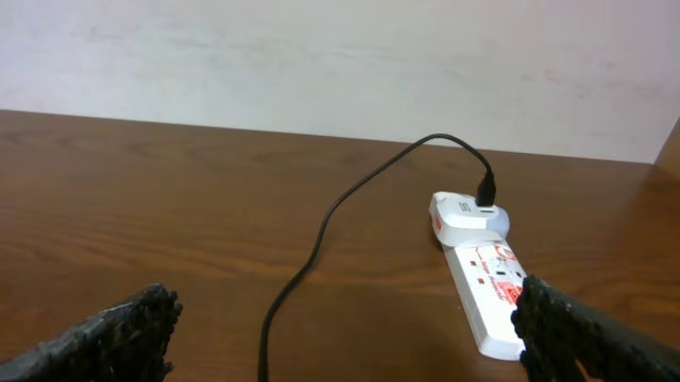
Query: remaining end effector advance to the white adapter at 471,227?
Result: 209 millimetres
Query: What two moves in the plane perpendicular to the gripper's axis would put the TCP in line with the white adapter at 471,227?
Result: right: 125 millimetres, down: 96 millimetres
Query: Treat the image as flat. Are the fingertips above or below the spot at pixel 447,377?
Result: above
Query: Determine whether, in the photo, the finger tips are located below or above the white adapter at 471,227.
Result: below
